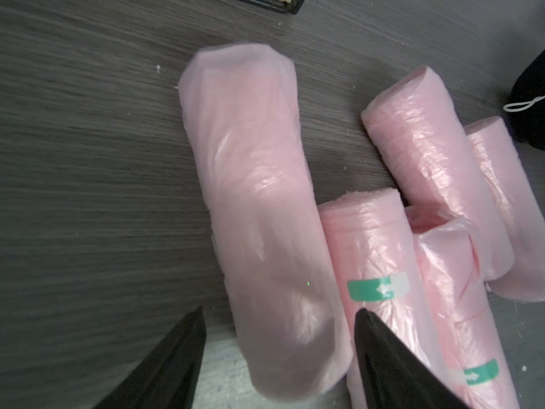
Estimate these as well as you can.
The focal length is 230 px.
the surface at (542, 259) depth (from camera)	172 millimetres
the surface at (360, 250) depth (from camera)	108 millimetres
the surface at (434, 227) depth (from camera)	133 millimetres
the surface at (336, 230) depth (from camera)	111 millimetres
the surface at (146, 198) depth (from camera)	113 millimetres
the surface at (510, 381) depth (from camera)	140 millimetres
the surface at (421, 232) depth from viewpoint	131 millimetres
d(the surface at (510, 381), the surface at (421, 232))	105 millimetres
